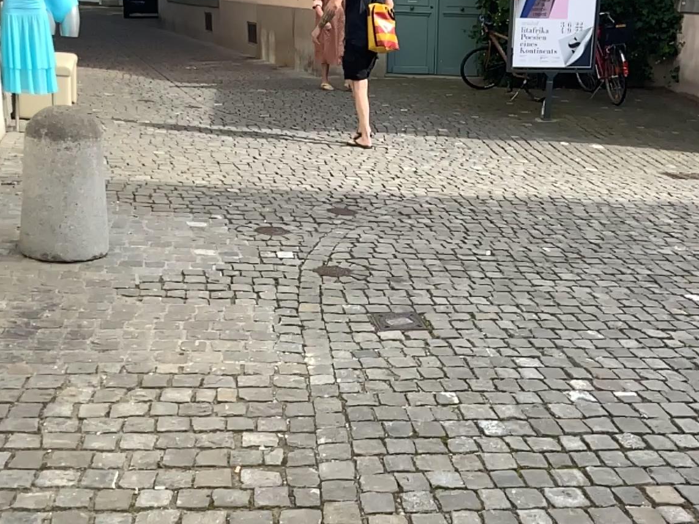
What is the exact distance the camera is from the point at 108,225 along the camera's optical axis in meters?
4.87

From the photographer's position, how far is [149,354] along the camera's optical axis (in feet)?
11.9

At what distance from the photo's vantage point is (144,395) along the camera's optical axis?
3253 millimetres

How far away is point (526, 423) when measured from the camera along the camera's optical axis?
3196 millimetres

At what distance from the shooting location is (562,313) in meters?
4.41

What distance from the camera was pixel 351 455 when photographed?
292 centimetres

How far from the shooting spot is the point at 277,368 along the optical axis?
356 centimetres

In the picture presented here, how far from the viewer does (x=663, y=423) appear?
326 centimetres

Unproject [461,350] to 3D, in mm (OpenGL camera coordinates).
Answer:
(446, -351, -3859)

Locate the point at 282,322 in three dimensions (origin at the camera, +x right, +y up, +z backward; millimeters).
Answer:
(-276, -251, -4058)

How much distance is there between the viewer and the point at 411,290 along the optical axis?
4.62m
